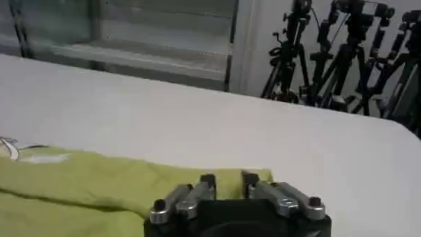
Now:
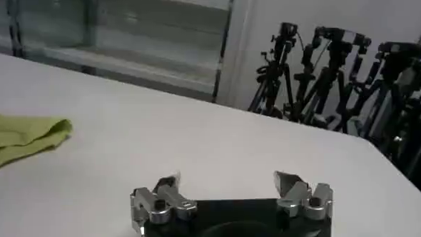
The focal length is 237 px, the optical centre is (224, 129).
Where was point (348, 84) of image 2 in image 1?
[369, 61]
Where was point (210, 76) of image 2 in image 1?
[221, 62]
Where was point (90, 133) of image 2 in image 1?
[99, 135]
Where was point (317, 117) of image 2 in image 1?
[336, 98]
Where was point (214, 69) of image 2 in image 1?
[224, 55]
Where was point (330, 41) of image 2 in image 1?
[349, 14]
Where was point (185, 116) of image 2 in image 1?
[198, 109]
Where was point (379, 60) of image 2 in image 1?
[404, 31]
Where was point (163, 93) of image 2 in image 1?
[173, 85]
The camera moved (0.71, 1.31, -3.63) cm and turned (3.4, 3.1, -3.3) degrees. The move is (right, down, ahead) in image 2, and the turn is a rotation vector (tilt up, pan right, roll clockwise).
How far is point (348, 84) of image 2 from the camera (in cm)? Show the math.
Match in image 1: (369, 61)
Lens distortion: small
With the camera's turn undone = (369, 61) rotated by (-3.4, -3.1, 3.3) degrees = (353, 85)
Disparity in x = 353 − 348 = 5 px, too small to triangulate
Depth ≈ 122.0 cm
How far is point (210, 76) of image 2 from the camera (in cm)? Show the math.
Match in image 1: (221, 62)
Lens distortion: small
With the camera's turn undone = (221, 62) rotated by (-3.4, -3.1, 3.3) degrees = (212, 76)
Disparity in x = 212 − 210 = 2 px, too small to triangulate
Depth ≈ 127.2 cm
